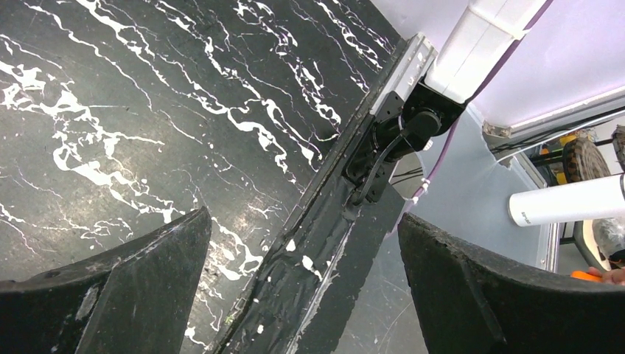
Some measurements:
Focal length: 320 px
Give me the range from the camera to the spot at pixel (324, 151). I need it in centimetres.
43.3 cm
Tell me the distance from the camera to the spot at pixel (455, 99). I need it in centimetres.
36.1 cm
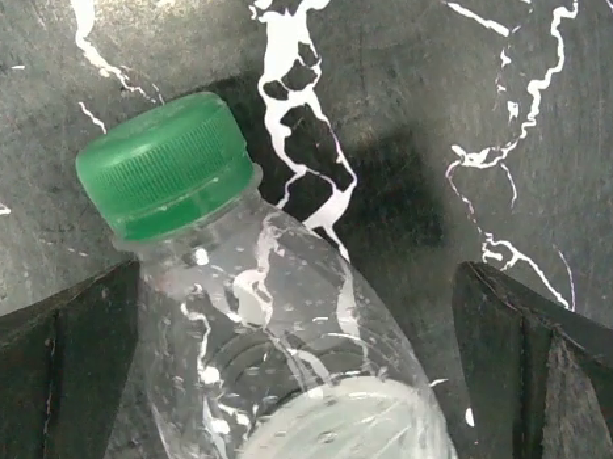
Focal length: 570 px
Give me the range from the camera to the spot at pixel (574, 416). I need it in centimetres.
8.1 cm
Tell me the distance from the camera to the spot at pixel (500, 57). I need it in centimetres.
14.1 cm
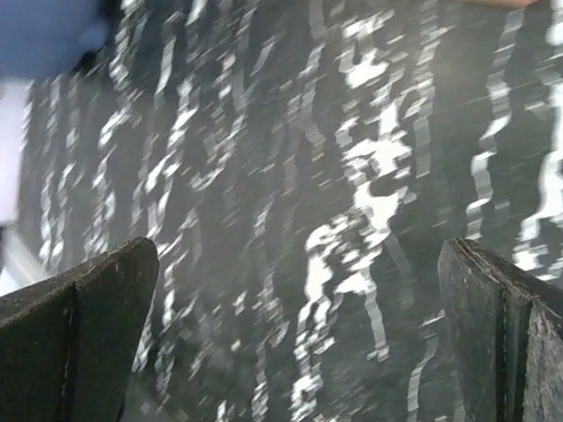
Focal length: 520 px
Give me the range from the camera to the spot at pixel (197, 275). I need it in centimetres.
44.5 cm
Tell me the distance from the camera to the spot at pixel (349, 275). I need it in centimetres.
32.3 cm
